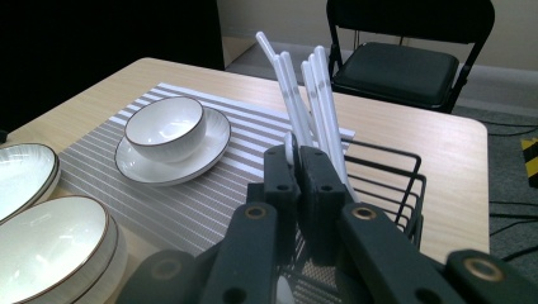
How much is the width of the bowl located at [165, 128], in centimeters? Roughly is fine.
12 cm.
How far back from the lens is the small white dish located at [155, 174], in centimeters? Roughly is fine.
42 cm.
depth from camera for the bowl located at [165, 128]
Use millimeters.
436 mm.
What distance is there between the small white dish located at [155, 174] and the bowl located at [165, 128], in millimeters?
74 mm.
